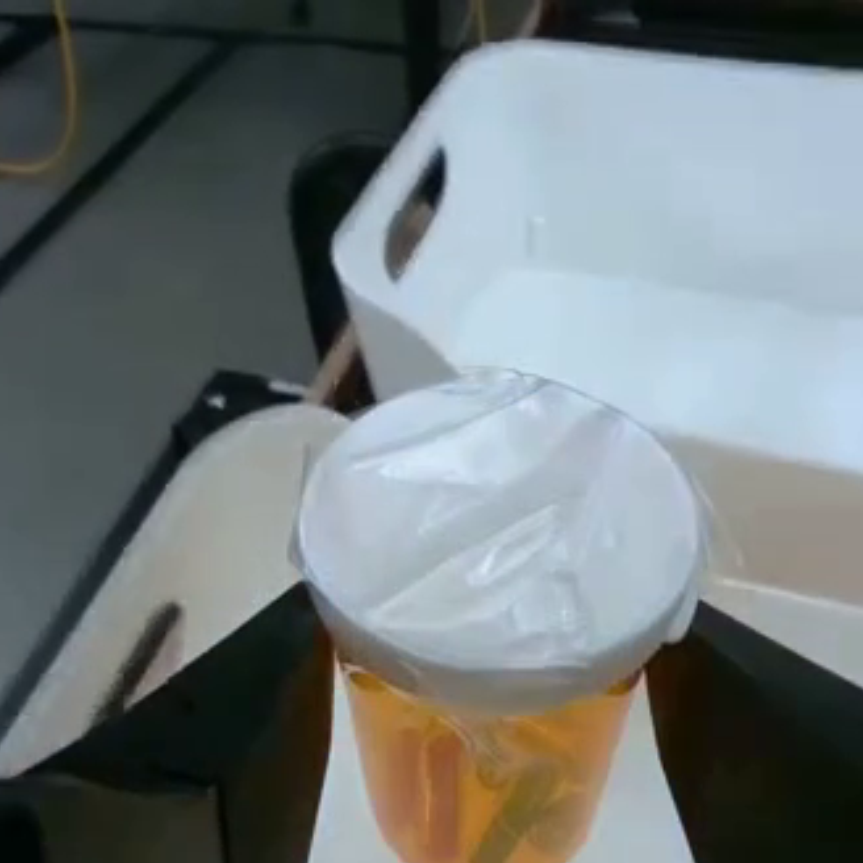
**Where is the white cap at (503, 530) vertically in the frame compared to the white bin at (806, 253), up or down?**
Down

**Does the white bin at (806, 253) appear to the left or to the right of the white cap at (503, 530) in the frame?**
Right

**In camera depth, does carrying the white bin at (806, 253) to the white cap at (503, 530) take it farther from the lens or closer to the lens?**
Closer

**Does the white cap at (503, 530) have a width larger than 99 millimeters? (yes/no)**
No

